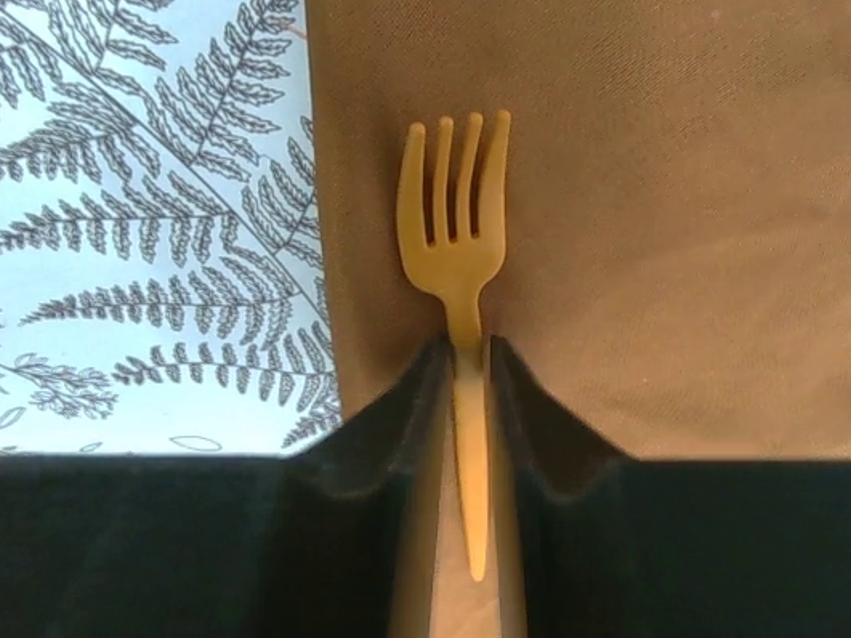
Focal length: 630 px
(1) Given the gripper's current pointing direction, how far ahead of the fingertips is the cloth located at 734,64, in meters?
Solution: 0.030 m
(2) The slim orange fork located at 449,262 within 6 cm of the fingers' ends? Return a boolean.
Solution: true
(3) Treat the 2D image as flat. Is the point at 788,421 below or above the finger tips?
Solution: below
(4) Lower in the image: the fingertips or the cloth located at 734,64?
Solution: the fingertips
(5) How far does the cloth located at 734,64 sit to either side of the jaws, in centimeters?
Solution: 5.3 cm to the right
